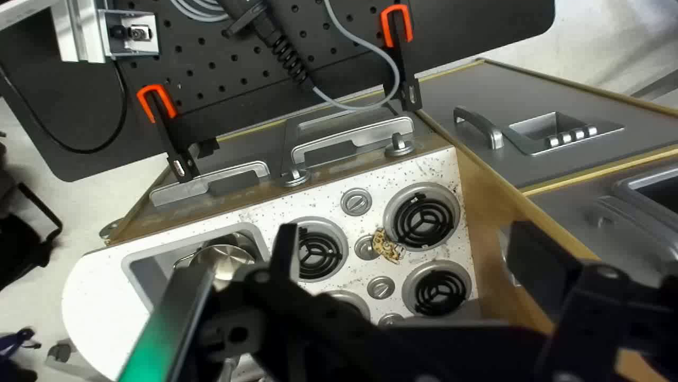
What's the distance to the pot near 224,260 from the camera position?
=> 27 in.
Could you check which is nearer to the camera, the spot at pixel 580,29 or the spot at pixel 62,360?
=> The spot at pixel 580,29.
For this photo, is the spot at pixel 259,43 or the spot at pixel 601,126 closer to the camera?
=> The spot at pixel 259,43.
